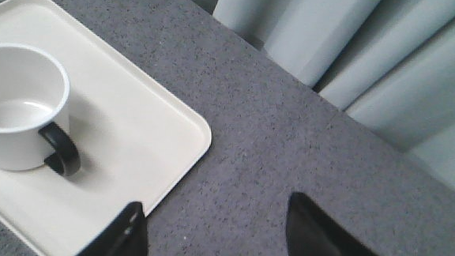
the white mug seen at (16, 85) less than 20 centimeters from the end effector fingertips
(yes/no)
No

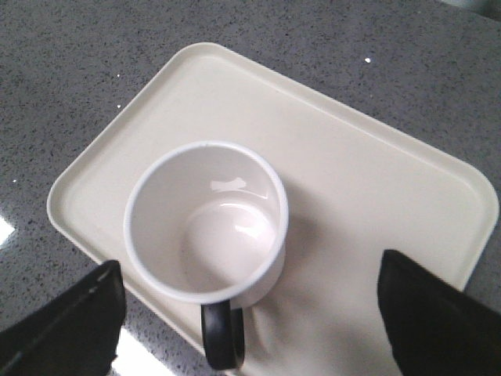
the white mug seen at (206, 222) less than 44 centimeters from the end effector fingertips
(yes/no)
Yes

